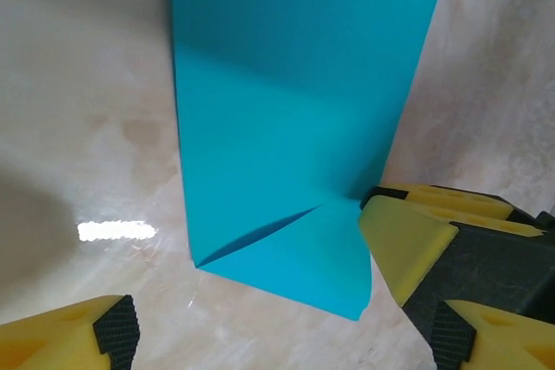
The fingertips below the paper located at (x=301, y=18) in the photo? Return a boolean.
True
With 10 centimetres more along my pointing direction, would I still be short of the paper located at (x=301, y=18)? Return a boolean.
False
